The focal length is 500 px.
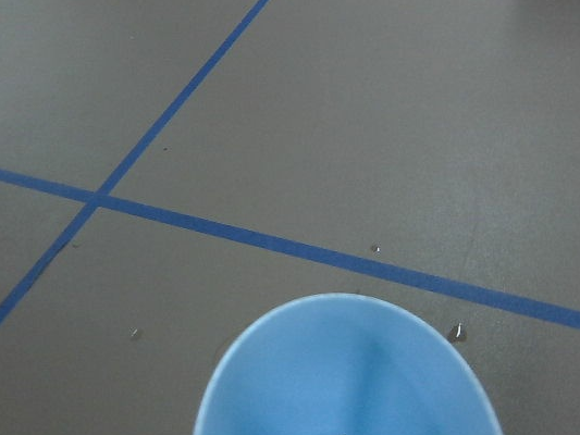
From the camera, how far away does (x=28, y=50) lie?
49.4cm

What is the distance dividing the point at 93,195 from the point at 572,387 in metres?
0.31

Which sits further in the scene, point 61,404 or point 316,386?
point 61,404

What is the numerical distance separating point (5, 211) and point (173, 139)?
0.12 metres

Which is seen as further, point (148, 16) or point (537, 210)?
point (148, 16)

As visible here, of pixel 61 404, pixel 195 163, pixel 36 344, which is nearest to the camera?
pixel 61 404

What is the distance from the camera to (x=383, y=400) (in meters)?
0.18

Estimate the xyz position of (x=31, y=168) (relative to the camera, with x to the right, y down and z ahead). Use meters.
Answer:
(-0.194, -0.037, 0.376)

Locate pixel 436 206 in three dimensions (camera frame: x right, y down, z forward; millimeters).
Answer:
(89, -7, 305)

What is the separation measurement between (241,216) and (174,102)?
0.14 m

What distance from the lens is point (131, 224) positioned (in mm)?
327

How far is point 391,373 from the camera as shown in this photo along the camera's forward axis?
0.18m

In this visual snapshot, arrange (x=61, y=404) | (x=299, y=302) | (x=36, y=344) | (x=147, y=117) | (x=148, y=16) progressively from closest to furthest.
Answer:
(x=299, y=302) < (x=61, y=404) < (x=36, y=344) < (x=147, y=117) < (x=148, y=16)

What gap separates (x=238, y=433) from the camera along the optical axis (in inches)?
6.48

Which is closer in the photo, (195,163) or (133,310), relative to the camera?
(133,310)

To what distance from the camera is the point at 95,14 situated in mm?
525

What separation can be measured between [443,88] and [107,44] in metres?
0.32

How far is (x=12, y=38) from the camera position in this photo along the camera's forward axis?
514mm

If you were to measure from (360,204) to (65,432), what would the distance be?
0.659 feet

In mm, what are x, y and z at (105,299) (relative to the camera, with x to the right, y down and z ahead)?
(-107, 47, 291)

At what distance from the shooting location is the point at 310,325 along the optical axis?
0.553ft

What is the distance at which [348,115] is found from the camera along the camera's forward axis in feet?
1.21

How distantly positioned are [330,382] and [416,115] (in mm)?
235
